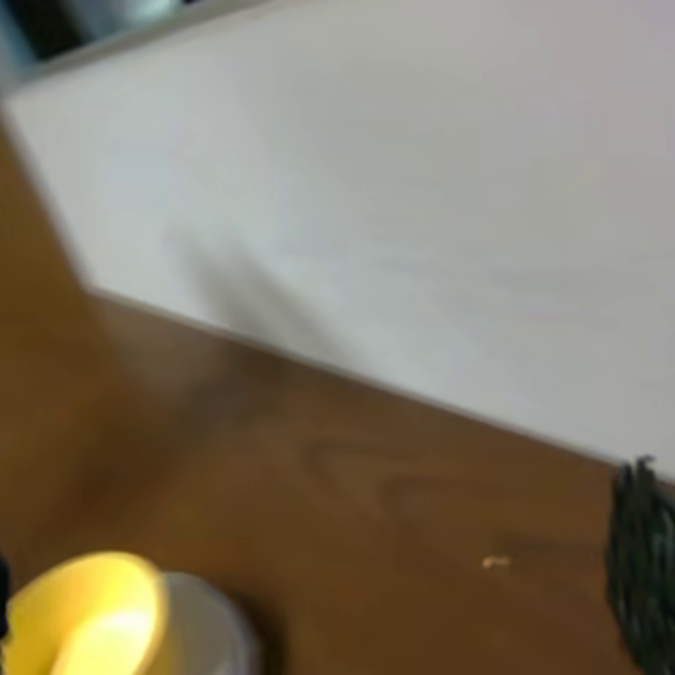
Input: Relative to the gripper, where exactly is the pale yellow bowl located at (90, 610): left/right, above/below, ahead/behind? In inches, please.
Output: Go 5.1 inches to the left, 10.3 inches down and 8.5 inches forward.
